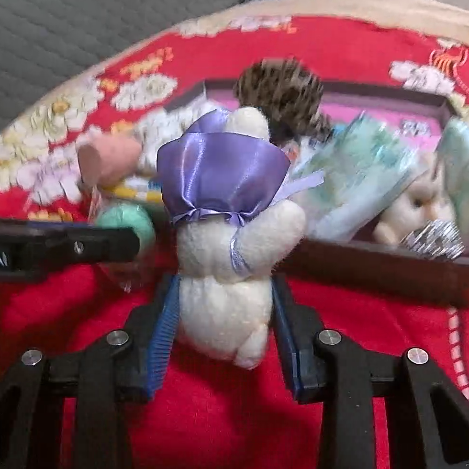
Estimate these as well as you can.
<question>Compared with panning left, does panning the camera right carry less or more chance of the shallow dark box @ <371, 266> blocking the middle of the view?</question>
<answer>More.</answer>
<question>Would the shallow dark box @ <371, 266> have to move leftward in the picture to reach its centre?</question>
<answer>Yes.</answer>
